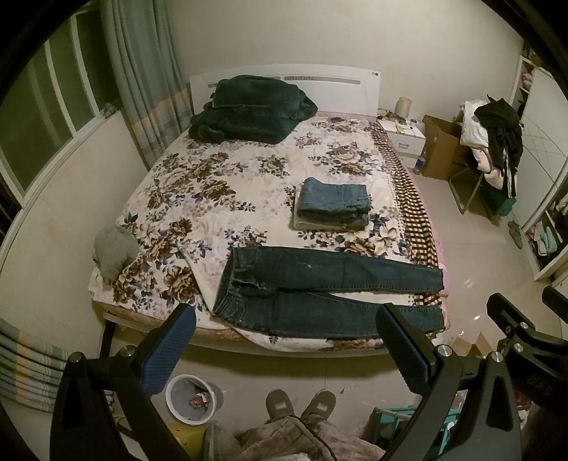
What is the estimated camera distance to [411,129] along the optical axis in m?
1.599

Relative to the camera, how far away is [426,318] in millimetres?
645

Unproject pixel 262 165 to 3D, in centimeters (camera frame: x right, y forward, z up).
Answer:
(-13.1, 114.9, 39.9)

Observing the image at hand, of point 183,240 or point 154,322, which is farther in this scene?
point 183,240

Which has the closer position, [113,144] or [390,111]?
[113,144]

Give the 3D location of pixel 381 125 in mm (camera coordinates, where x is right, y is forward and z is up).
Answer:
(820, 1558, 965)

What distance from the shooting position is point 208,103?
1446 millimetres

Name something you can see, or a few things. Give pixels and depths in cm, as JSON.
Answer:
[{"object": "floral bed", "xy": [220, 192], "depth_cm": 102.7}, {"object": "waste bin", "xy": [192, 399], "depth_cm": 76.3}, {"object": "dark green blanket", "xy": [249, 114], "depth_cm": 127.4}]

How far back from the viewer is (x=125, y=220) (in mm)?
947

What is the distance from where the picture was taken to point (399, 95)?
1.541 m

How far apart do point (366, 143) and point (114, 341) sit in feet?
7.109

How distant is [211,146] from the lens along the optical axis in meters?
1.301

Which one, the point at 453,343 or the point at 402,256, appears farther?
the point at 453,343

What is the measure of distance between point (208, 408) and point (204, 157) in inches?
54.60

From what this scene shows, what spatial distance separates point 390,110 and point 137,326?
2.576 meters

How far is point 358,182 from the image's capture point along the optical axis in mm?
1054

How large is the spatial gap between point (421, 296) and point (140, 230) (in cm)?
130.0

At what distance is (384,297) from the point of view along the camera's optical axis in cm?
71.3
